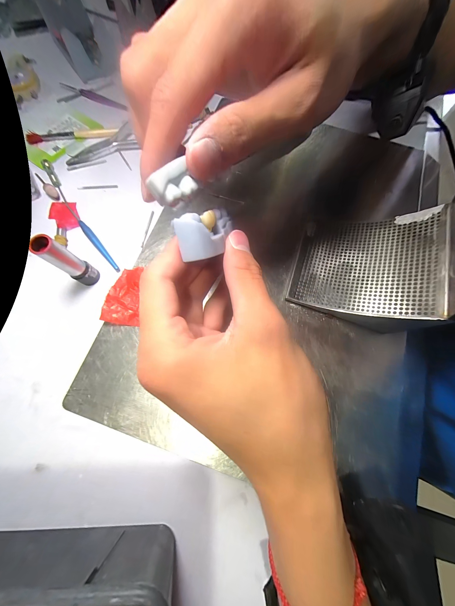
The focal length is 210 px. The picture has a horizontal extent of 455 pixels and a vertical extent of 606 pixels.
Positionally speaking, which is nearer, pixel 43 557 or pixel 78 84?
pixel 43 557

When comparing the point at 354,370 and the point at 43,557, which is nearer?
the point at 43,557

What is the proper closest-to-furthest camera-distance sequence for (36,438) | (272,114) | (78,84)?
1. (272,114)
2. (36,438)
3. (78,84)

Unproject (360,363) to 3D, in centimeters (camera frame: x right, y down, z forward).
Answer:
(11.7, 5.4, 18.4)

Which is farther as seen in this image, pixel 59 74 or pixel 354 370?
pixel 59 74

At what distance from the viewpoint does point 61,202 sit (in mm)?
228

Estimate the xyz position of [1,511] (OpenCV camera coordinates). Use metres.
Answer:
(-0.162, 0.149, 0.150)

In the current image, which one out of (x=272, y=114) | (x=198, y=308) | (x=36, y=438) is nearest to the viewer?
(x=272, y=114)

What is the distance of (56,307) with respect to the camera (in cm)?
19.6

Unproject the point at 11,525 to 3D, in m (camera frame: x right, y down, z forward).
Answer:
(-0.154, 0.159, 0.149)

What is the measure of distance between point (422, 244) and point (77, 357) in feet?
0.99

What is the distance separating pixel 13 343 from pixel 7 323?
0.02 metres

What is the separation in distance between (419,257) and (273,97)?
0.520ft

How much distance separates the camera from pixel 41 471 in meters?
0.16

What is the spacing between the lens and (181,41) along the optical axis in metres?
0.09

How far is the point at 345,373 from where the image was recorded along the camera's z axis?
0.598ft

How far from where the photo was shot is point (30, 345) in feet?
0.61

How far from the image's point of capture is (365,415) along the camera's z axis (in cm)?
17.5

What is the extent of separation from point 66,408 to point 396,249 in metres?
0.31

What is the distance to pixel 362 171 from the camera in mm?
289

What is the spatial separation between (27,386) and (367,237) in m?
0.33

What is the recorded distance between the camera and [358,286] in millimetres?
183

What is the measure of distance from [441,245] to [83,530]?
33.0 centimetres
